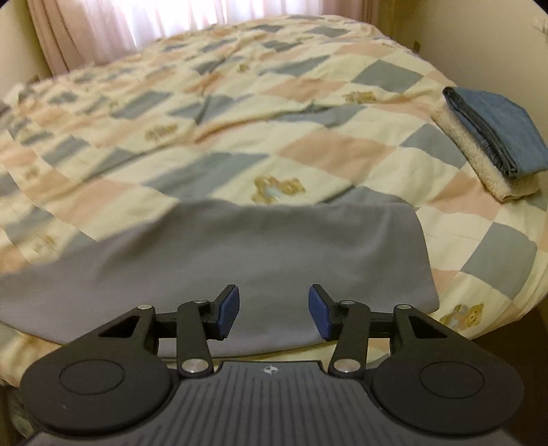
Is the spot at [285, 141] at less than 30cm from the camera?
no
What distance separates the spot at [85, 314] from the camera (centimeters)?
about 26.0cm
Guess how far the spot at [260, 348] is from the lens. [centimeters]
about 23.8cm
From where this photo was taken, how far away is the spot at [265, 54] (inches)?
about 28.1in
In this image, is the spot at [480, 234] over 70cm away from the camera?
no
